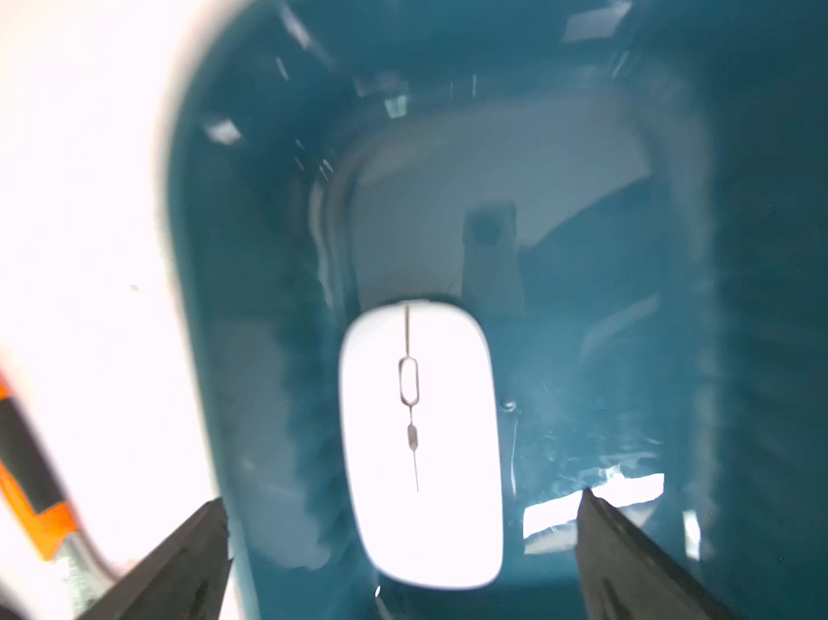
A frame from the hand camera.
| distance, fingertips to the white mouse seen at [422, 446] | 2 inches. |
